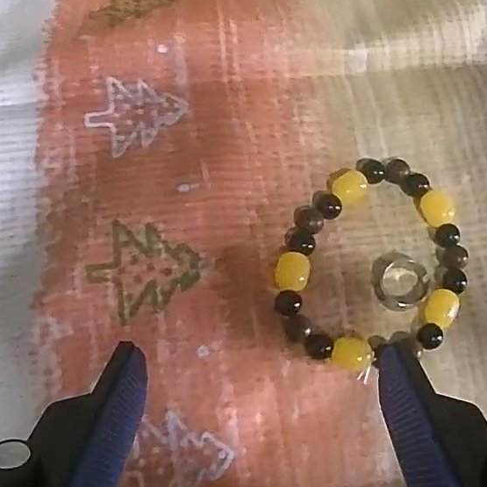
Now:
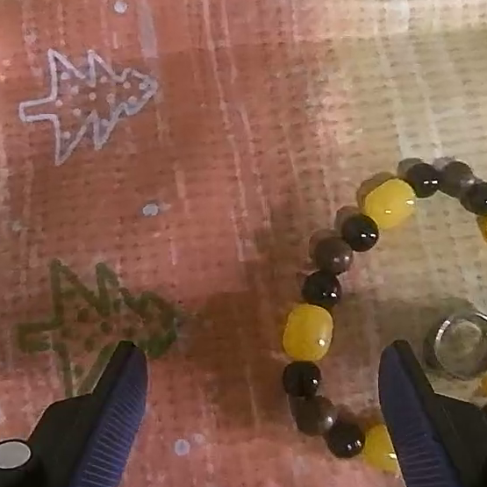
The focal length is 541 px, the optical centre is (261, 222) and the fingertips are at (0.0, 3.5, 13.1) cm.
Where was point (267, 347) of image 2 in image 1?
[264, 282]
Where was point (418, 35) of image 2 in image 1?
[373, 73]
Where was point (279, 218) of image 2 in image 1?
[273, 196]
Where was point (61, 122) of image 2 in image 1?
[117, 128]
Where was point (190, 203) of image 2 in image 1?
[211, 184]
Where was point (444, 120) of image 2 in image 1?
[390, 132]
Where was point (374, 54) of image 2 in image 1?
[341, 87]
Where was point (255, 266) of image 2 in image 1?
[256, 228]
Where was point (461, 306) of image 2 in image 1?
[402, 258]
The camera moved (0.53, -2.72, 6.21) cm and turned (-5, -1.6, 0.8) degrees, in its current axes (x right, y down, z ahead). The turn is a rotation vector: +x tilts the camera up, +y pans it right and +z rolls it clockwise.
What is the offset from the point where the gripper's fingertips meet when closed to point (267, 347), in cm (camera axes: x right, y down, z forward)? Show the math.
Match in image 1: (264, 282)
Lens distortion: small
Without the rotation = (264, 282) rotated by (5, 1.6, -0.8) degrees = (280, 234)
Disparity in y = 234 - 347 = -113 px
Pixels from centre = 234 - 222 = 12 px
Depth = (focal length * move down - pixels from centre * move ahead) / disparity = (541 * (-2.72) - 12 * 6.21) / (-113) = (-1471.52 - 74.52) / (-113) = -1546.04 / (-113) = 13.7 cm
Right of the camera = (x - centre x) * depth / focal length = (267 - 261) * 13.7 / 541 = 0.2 cm
Down from the camera = (y - centre y) * depth / focal length = (347 - 222) * 13.7 / 541 = 3.2 cm
Offset = (right, down, depth) - fingertips = (0.2, 3.2, 13.7) - (0.0, 3.5, 13.1) = (0.2, -0.3, 0.6) cm
Would closing now pinch that exact spot? maybe
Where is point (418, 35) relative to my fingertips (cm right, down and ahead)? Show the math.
Match in image 1: (373, 73)
Lens distortion: too large to triangulate
Depth by eye ≈ 15.5 cm
Right of the camera ≈ 4.9 cm
Down from the camera ≈ -5.8 cm
Offset = (right, down, depth) - fingertips = (4.9, -5.8, 15.5) - (0.0, 3.5, 13.1) = (4.9, -9.3, 2.4) cm
Would closing now pinch that exact spot? no
